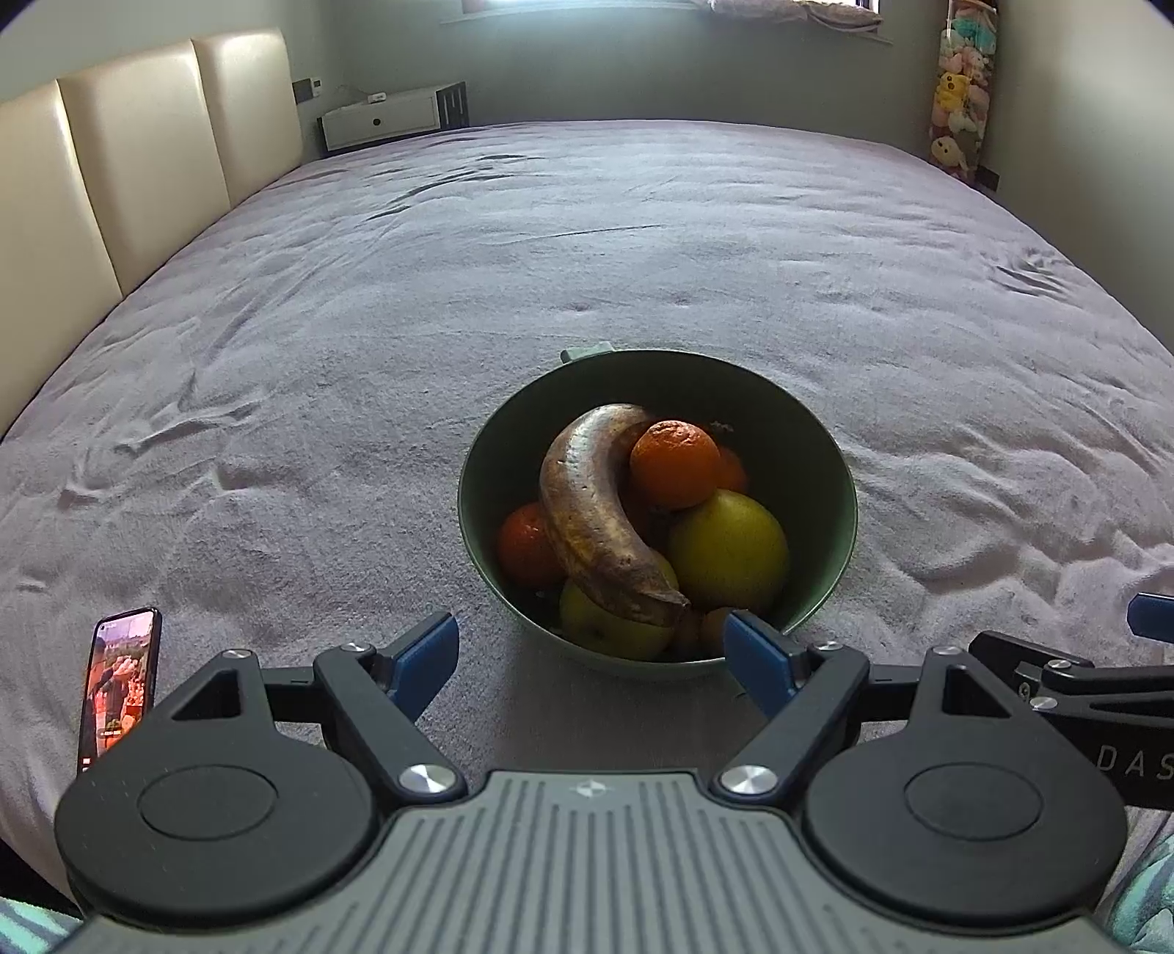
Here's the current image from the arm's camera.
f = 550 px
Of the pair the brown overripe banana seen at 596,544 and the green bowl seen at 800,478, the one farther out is the green bowl.
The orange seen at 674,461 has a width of 0.045 metres.
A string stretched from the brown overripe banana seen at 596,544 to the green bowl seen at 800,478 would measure 0.135 metres.
